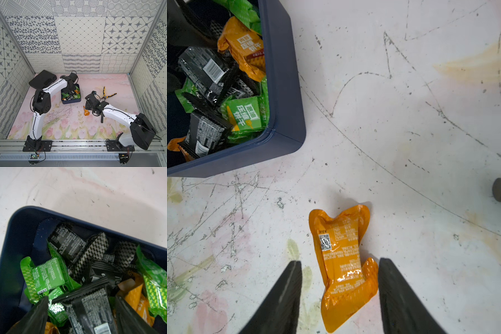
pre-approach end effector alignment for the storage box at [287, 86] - 5 cm left / 7 cm up.
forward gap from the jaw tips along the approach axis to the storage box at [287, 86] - 15 cm.
